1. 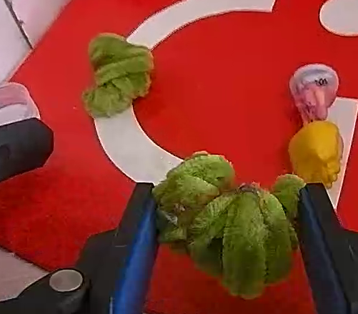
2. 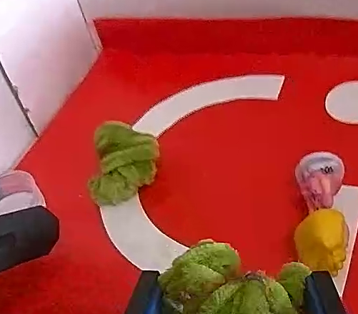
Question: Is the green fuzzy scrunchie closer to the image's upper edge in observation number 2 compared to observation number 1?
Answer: no

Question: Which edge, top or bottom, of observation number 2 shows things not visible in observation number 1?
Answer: top

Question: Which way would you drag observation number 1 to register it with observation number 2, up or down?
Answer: down

